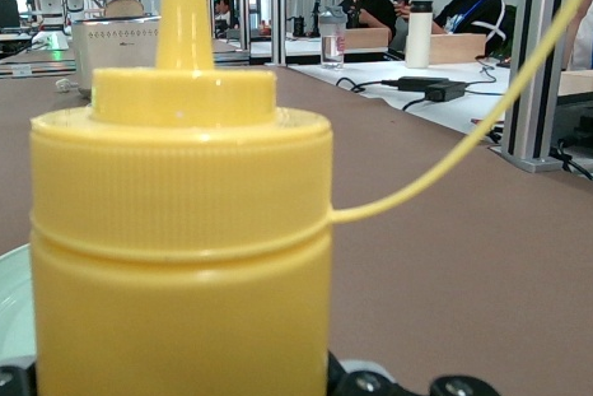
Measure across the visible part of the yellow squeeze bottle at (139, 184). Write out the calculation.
Real size ≈ 5.4 cm
Endpoints: (33, 184), (328, 184)
Apparent size = 328 − 33 = 295 px
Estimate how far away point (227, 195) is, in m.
0.08
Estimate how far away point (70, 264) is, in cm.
8.4
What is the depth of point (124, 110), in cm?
8.6
